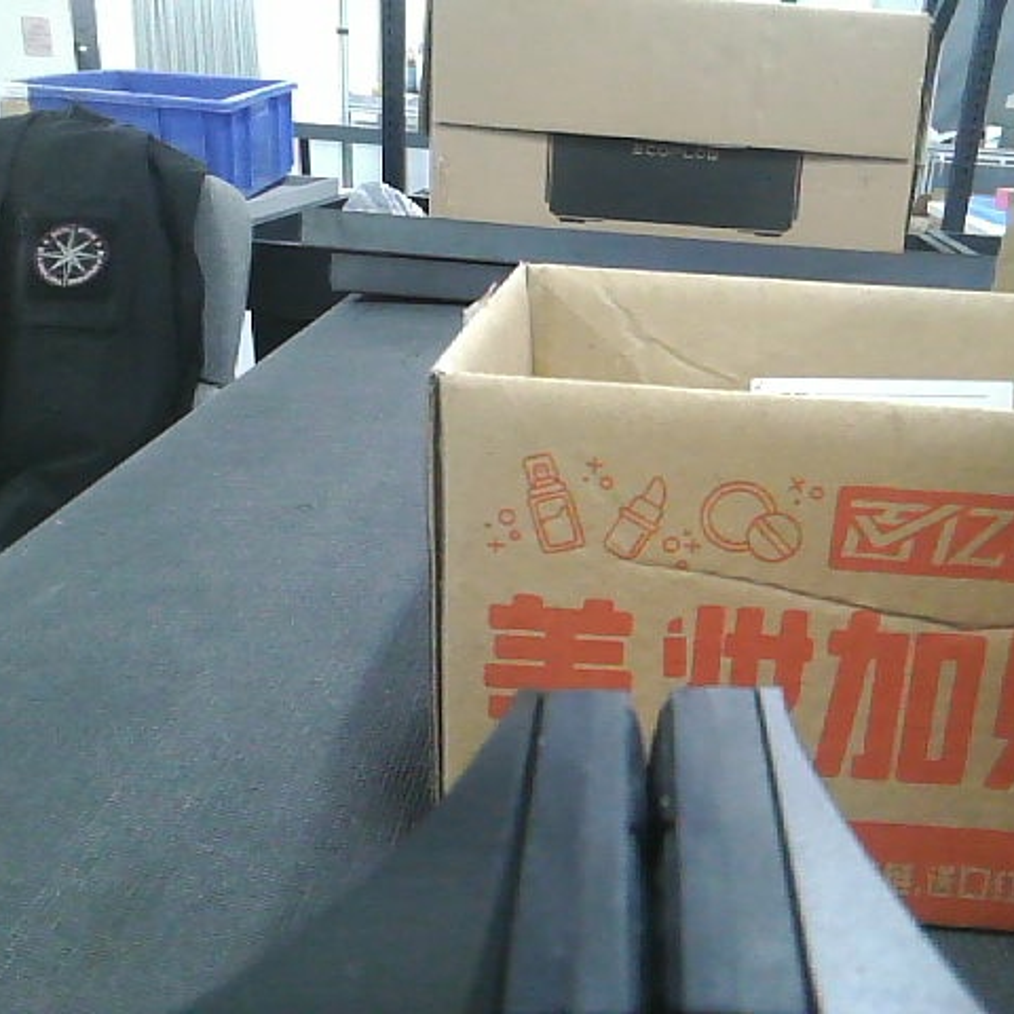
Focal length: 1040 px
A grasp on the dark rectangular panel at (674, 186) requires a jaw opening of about 0.07 meters.
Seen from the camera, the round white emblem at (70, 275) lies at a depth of 1.04 meters.
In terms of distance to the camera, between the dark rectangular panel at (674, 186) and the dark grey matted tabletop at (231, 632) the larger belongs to the dark rectangular panel.
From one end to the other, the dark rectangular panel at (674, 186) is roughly 0.23 meters.
